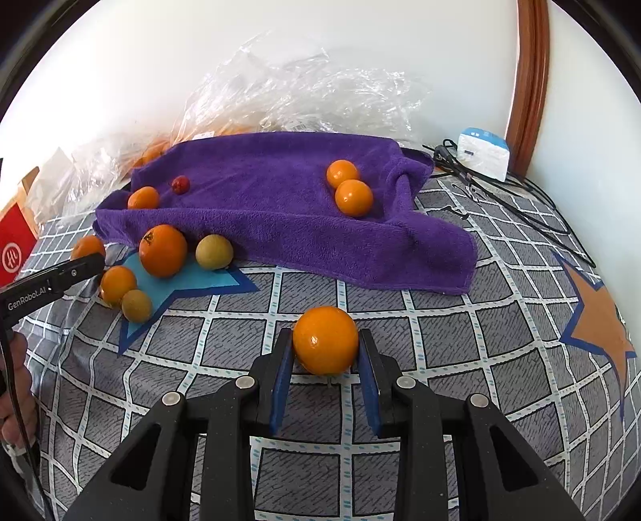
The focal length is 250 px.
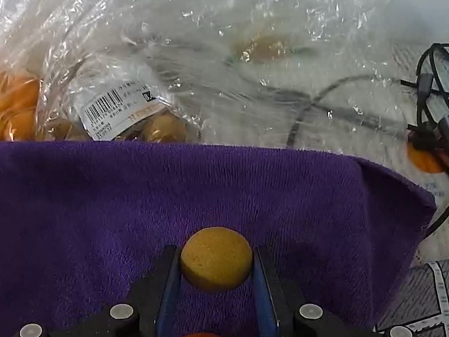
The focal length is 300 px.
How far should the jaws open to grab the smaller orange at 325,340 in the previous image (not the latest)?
2.8 cm

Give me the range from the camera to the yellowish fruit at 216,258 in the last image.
10.4 cm

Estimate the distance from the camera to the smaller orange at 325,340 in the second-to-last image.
9.7 cm

